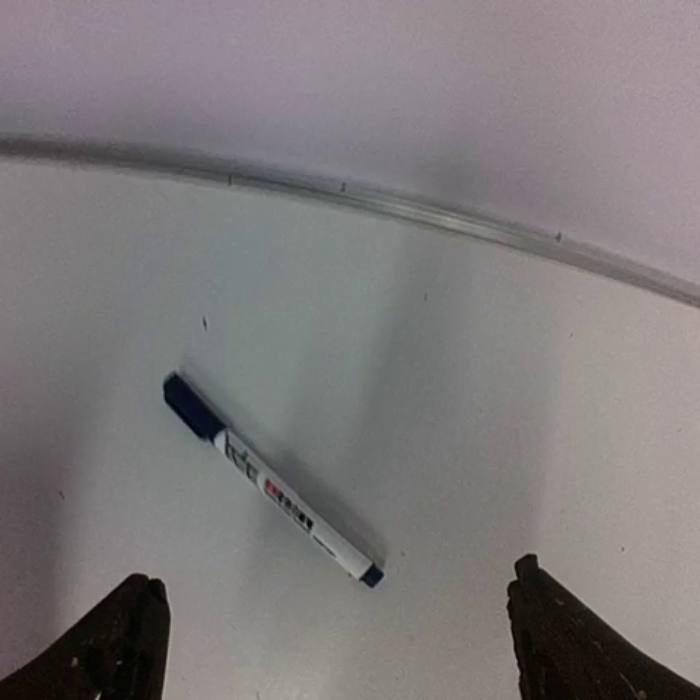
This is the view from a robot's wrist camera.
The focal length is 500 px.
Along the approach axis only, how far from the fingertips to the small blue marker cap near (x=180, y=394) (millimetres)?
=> 150
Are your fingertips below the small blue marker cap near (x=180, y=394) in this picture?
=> yes
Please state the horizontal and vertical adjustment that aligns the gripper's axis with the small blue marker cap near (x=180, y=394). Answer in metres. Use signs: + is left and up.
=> +0.080, -0.042
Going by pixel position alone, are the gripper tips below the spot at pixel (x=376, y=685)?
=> no
